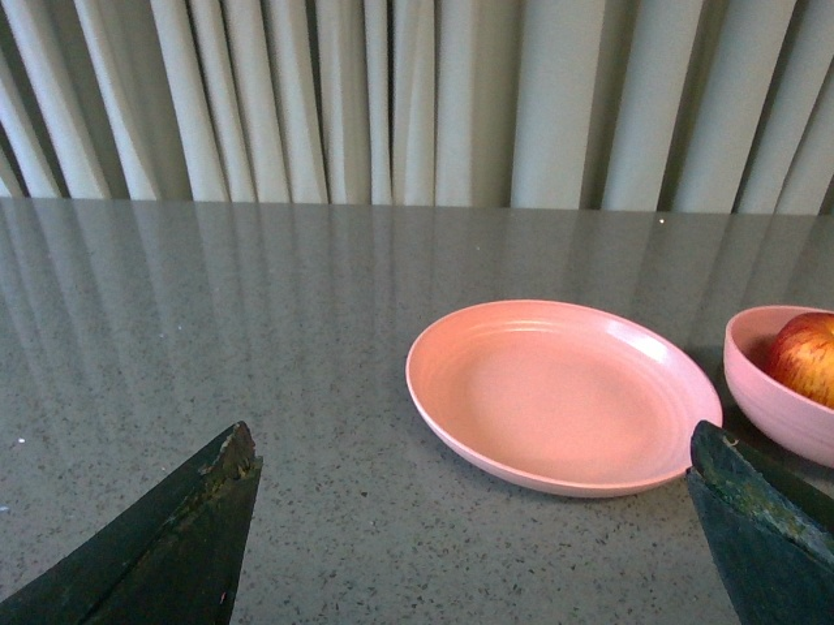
How far off are the gripper fingertips from the bowl at (769, 396)? Give it in cm. Tell me briefly.

Something like 26.2 centimeters.

is the plate at (562, 391) on the gripper's right side

Yes

How far does the hand need to go straight ahead to be even with the plate at (562, 391)? Give it in cm. Answer in a sentence.

The plate at (562, 391) is 20.8 centimeters ahead.

